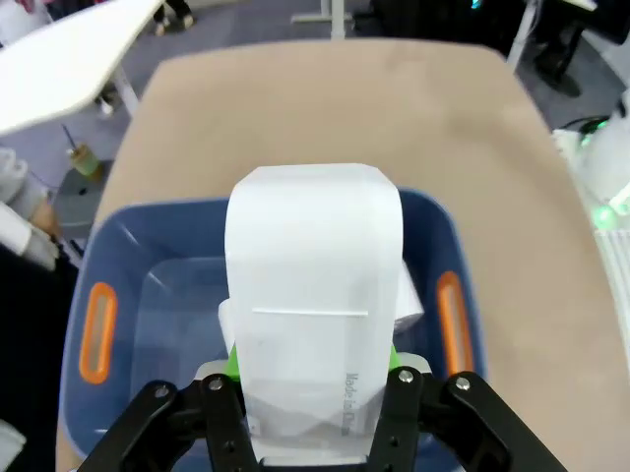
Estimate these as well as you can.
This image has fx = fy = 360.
Prompt: Does the gap between the lens and the basket near (97, 285) exceed 10 cm? Reply YES or NO.
Response: YES

Prompt: Does the gap between the lens and the held clock near (312, 285) exceed 20 cm? Reply YES or NO.
Response: NO

Prompt: Does the gap between the lens and the spot at (180, 400) exceed 7.7 cm? Reply YES or NO.
Response: YES

Prompt: Does the gap between the lens and the spot at (566, 242) exceed 20 cm? Reply YES or NO.
Response: YES

Prompt: Does the gap between the lens and the spot at (582, 107) exceed 400 cm? Reply YES or NO.
Response: NO

Prompt: Does the gap between the lens and the spot at (129, 235) exceed 69 cm? Reply YES or NO.
Response: NO

Prompt: How far is the spot at (220, 430) from me, looking through this camera? (in centimetres) A rough figure will do.
Response: 8 cm

